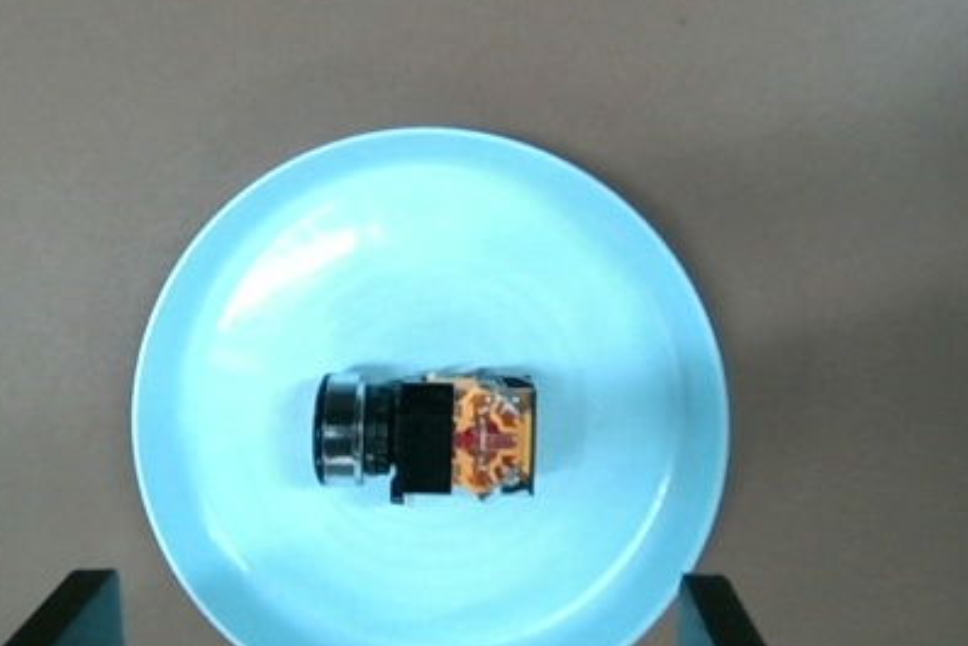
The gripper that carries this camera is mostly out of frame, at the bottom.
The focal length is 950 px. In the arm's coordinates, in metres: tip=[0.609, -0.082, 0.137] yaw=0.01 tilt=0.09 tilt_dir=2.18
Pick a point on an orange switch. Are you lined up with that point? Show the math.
Orange switch: pixel (432, 435)
Spot straight below the gripper: (444, 475)
Gap right in the image ≈ -0.003 m
Gap up in the image ≈ 0.012 m
Image right, in the arm's axes = (cos(yaw), sin(yaw)) = (cos(0.01), sin(0.01)) = (1.000, 0.010)
Image up, in the arm's axes = (-sin(yaw), cos(yaw)) = (-0.010, 1.000)
Move = gap right × image right + gap up × image up = -0.003 × (1.000, 0.010) + 0.012 × (-0.010, 1.000) = (-0.003, 0.012) m
New position = tip + move = (0.609, -0.082) + (-0.003, 0.012) = (0.606, -0.070) m
Distance to move = √((-0.003)² + 0.012²) = 0.012 m
Lined up (within 0.02 m)? 0.012 < 0.02, so yes
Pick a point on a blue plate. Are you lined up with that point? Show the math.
Blue plate: pixel (245, 403)
Spot straight below the gripper: (444, 475)
Gap right in the image ≈ -0.066 m
Gap up in the image ≈ 0.018 m
Image right, in the arm's axes = (cos(yaw), sin(yaw)) = (cos(0.01), sin(0.01)) = (1.000, 0.010)
Image up, in the arm's axes = (-sin(yaw), cos(yaw)) = (-0.010, 1.000)
Move = gap right × image right + gap up × image up = -0.066 × (1.000, 0.010) + 0.018 × (-0.010, 1.000) = (-0.066, 0.017) m
New position = tip + move = (0.609, -0.082) + (-0.066, 0.017) = (0.543, -0.065) m
Distance to move = √((-0.066)² + 0.017²) = 0.068 m
Lined up (within 0.02 m)? 0.068 ≥ 0.02, so no
